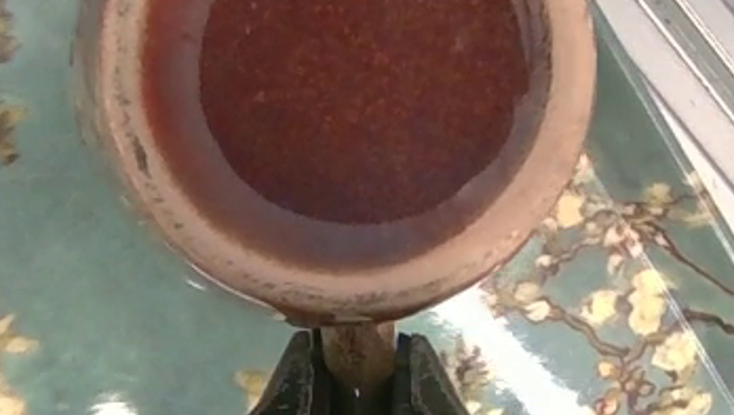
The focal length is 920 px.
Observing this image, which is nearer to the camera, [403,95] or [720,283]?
[403,95]

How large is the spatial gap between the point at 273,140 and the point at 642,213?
10.1 centimetres

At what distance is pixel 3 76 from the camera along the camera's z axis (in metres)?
0.160

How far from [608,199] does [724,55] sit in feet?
0.214

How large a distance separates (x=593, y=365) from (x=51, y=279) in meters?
0.106

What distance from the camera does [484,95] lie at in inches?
3.97

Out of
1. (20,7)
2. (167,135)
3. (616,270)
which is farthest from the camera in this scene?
(616,270)

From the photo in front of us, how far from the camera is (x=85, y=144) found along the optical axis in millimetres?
163

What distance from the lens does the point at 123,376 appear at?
169 millimetres

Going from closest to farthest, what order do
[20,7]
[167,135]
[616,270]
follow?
[167,135] < [20,7] < [616,270]

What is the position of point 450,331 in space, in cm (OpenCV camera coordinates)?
(1.6, 2.4, 17.7)

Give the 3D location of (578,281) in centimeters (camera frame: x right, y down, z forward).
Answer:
(4.2, 1.5, 18.0)

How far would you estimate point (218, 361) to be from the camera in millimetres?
171

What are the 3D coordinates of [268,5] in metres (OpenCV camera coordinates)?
(-0.010, -0.022, 0.099)

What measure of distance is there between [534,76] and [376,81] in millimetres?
17

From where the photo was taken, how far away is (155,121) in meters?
0.096

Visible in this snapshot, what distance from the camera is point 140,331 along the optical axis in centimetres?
16.8

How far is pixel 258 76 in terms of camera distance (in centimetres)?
10.0

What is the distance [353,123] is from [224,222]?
0.018m

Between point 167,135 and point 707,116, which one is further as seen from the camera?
point 707,116

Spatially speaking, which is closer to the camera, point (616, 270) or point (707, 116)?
point (616, 270)

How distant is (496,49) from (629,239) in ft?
0.301

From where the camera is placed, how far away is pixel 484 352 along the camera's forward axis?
179mm
